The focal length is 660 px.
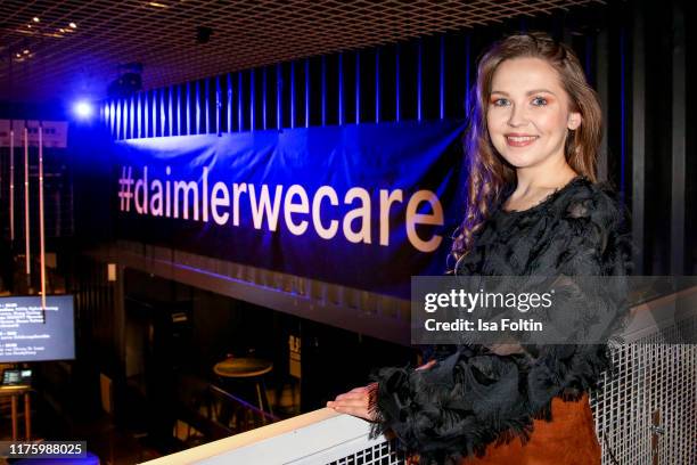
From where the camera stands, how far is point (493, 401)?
1.10 metres

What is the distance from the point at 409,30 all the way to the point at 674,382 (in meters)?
2.48

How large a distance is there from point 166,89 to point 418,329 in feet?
12.7

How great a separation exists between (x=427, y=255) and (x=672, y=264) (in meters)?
1.31

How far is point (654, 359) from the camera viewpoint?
1972mm

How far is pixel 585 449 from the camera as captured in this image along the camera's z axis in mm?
1266

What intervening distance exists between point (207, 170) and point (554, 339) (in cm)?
494

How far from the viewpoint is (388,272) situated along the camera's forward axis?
4.15 metres

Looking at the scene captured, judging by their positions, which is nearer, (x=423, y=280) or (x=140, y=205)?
(x=423, y=280)

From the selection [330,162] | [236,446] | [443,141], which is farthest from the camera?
[330,162]

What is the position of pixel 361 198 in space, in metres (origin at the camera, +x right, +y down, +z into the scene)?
(0.08, -0.22, 4.31)

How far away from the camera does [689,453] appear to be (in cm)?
219

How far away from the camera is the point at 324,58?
4691 mm

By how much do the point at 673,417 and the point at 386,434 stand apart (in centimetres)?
131

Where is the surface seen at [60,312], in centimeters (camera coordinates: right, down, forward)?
(-293, 82, 677)

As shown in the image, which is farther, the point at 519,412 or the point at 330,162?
the point at 330,162

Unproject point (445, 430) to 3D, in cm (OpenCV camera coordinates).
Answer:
(16, 33, 110)

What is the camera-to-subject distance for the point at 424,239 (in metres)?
3.93

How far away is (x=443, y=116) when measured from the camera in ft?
12.8

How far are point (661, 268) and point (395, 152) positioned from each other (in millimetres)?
1605

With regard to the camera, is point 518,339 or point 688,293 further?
point 688,293

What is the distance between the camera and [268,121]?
5230 millimetres

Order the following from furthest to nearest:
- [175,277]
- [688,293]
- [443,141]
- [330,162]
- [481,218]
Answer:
[175,277]
[330,162]
[443,141]
[688,293]
[481,218]
